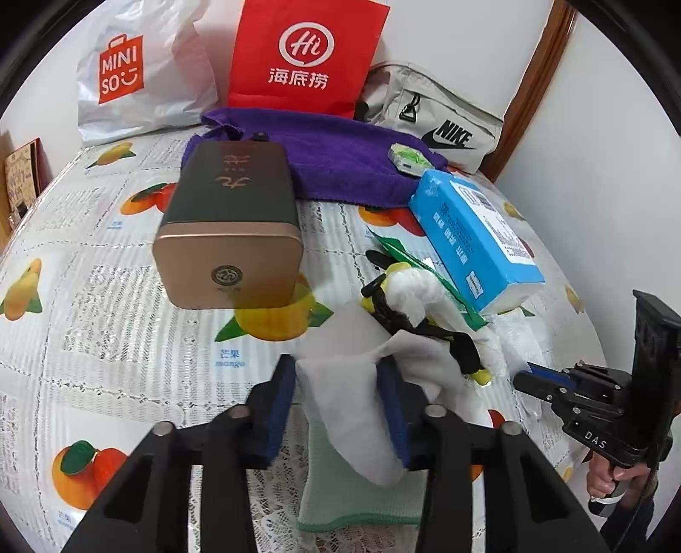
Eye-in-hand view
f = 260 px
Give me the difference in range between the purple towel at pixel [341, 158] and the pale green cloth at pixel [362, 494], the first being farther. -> About 222 millimetres.
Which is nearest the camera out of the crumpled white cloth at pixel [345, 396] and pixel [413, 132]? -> The crumpled white cloth at pixel [345, 396].
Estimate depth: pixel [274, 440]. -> About 69 millimetres.
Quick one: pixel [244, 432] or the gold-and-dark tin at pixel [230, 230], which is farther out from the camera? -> The gold-and-dark tin at pixel [230, 230].
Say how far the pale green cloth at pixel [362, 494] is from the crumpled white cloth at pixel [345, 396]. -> About 56 millimetres.
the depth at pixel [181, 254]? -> About 114 millimetres.
